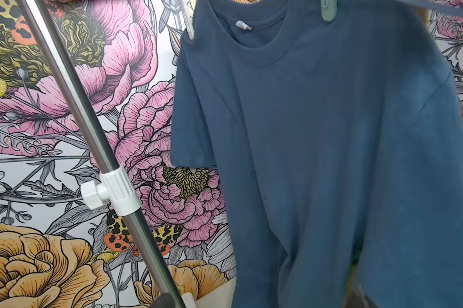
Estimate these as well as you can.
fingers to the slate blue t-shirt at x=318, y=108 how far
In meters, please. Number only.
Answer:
0.251
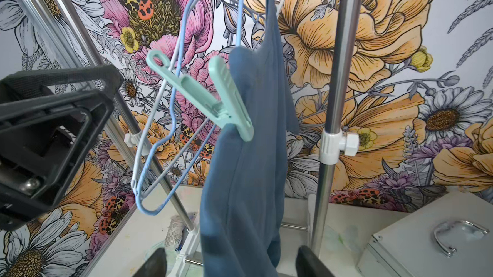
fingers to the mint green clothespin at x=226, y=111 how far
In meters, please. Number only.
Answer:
0.075
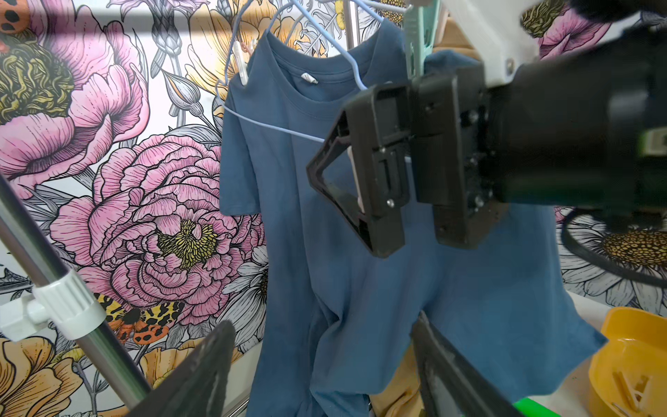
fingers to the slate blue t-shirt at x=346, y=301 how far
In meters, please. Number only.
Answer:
0.272
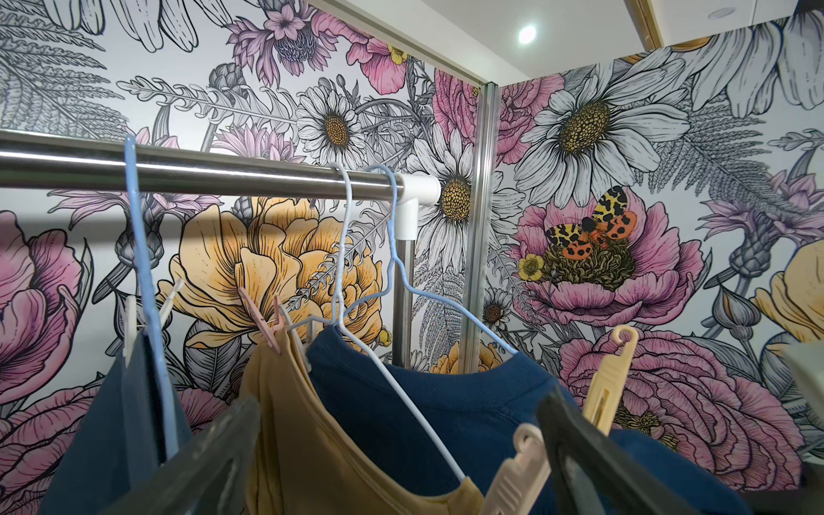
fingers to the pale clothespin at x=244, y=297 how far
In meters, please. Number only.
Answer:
0.365
